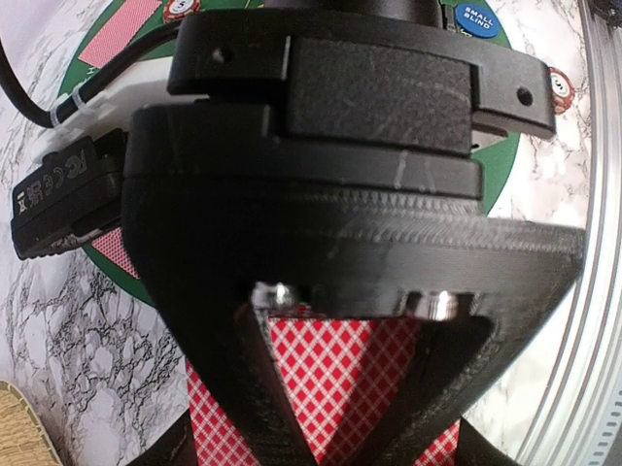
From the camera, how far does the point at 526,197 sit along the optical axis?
0.228 metres

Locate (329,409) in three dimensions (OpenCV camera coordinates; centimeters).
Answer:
(0.3, 4.3, 7.6)

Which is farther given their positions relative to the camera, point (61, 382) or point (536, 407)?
point (61, 382)

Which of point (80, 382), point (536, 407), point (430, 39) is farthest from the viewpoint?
point (80, 382)

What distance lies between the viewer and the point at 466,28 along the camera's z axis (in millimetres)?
245

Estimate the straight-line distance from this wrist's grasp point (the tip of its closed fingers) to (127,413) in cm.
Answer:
23.1

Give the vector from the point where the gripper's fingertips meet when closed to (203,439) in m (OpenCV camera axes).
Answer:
(-0.029, -0.004, -0.026)

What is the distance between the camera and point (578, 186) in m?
0.226

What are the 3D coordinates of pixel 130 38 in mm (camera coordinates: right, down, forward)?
(-202, -218, 269)

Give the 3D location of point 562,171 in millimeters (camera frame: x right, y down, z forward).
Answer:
(216, -60, 229)

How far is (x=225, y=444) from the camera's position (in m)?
0.065

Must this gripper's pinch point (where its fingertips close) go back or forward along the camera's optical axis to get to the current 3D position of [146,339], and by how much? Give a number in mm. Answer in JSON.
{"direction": "forward", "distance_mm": 138}

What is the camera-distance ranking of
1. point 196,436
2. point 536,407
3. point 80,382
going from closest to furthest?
point 196,436 < point 536,407 < point 80,382

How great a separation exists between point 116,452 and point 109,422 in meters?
0.032

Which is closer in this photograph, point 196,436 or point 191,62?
point 191,62

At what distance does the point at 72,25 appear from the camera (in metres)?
0.288

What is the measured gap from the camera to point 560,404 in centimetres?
20.5

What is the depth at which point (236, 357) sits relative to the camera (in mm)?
46

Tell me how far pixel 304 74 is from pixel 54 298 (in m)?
0.326

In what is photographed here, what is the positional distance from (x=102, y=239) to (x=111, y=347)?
93 mm

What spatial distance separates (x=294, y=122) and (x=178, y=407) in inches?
10.13

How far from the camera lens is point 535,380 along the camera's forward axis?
21.0 cm

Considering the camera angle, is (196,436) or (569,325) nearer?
(196,436)

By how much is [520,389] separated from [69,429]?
41.5 centimetres

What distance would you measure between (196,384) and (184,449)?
1.7 centimetres

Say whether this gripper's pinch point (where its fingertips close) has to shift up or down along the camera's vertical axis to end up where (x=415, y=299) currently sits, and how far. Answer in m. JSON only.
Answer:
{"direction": "up", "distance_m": 0.044}

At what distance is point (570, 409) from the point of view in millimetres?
204
